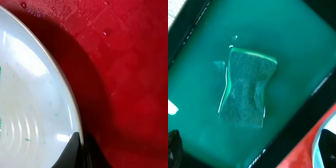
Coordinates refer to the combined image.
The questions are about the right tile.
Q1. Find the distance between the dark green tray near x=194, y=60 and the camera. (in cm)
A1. approx. 18.7 centimeters

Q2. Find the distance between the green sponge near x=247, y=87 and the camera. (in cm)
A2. approx. 17.6 centimeters

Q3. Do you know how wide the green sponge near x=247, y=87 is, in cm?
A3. approx. 4.6 centimeters

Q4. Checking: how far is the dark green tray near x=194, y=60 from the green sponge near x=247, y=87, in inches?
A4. approx. 2.9 inches

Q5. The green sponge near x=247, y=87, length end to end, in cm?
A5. approx. 9.0 centimeters

